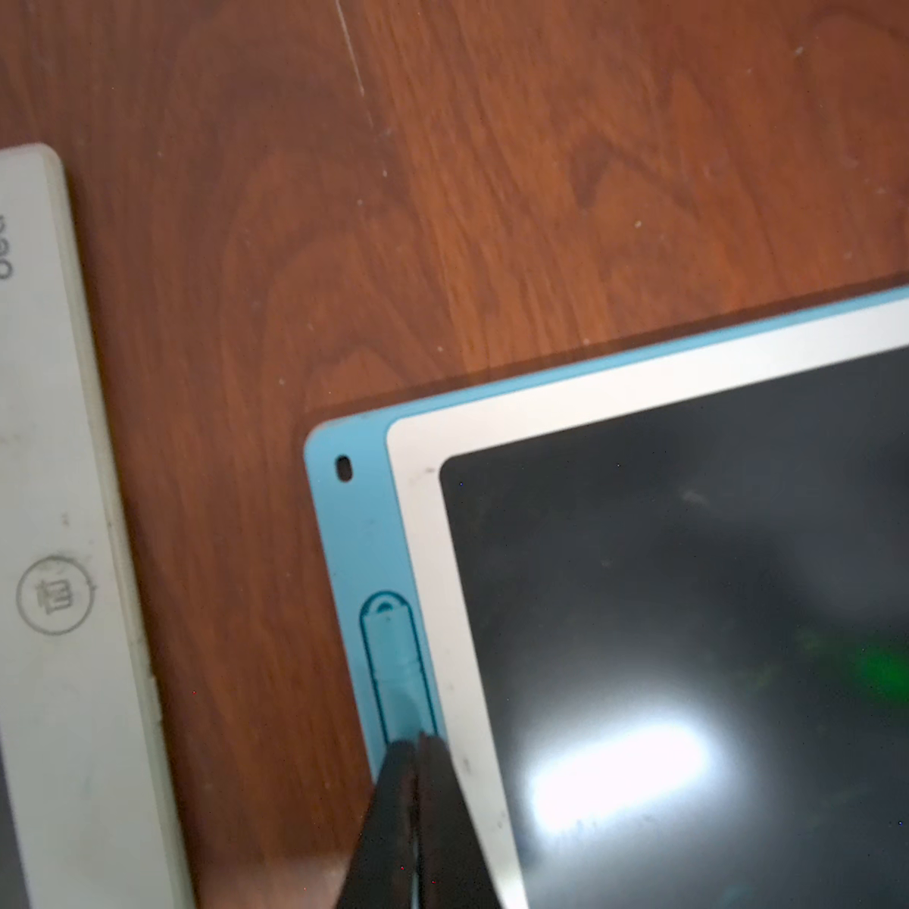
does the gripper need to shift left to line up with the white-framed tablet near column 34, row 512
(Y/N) Y
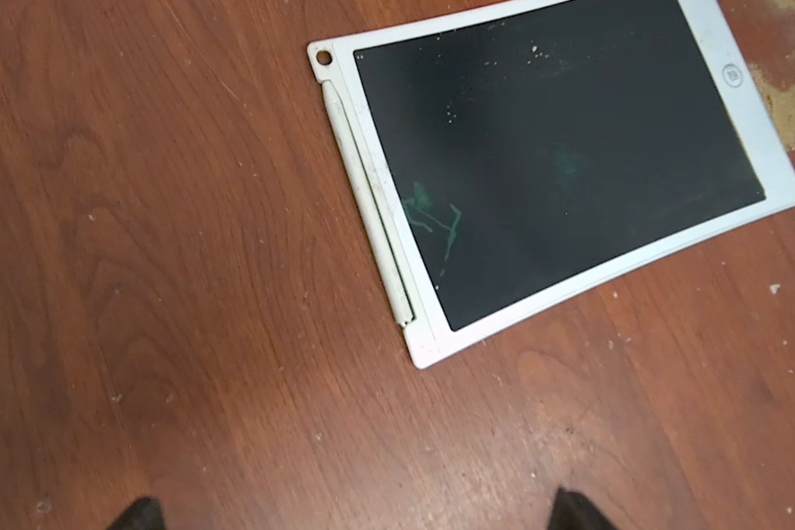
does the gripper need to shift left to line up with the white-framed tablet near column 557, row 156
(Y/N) N
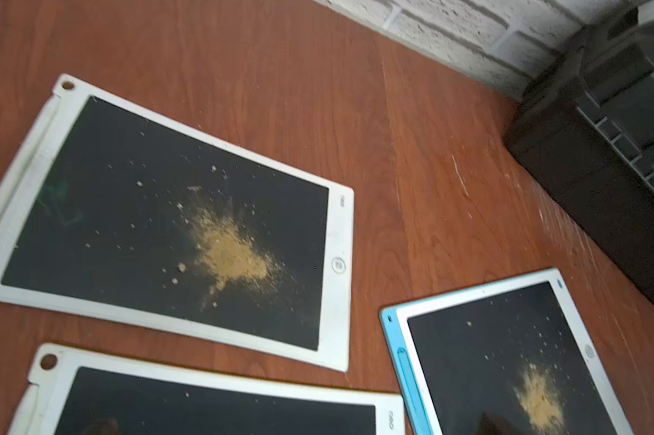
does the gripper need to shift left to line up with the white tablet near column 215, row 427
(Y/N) Y
